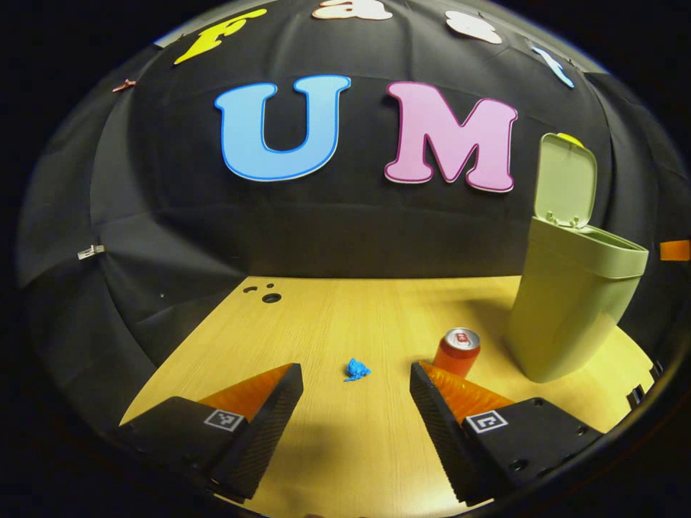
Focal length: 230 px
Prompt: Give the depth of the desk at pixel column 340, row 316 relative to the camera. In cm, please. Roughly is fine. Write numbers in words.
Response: Fifty-one centimetres.

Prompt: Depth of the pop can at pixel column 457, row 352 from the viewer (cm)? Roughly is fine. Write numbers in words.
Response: Twenty-six centimetres.

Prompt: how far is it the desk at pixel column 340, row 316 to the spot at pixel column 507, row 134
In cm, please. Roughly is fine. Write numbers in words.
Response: Sixty-nine centimetres.

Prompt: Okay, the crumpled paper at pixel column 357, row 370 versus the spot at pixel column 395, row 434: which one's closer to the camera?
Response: The spot at pixel column 395, row 434.

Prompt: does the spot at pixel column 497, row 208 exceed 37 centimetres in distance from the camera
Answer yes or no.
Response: Yes.

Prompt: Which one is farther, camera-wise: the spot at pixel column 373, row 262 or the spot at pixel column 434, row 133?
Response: The spot at pixel column 373, row 262.

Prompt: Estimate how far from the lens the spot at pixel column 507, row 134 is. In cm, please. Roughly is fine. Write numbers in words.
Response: Forty-one centimetres.

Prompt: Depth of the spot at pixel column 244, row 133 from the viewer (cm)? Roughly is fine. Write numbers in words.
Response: Forty-four centimetres.

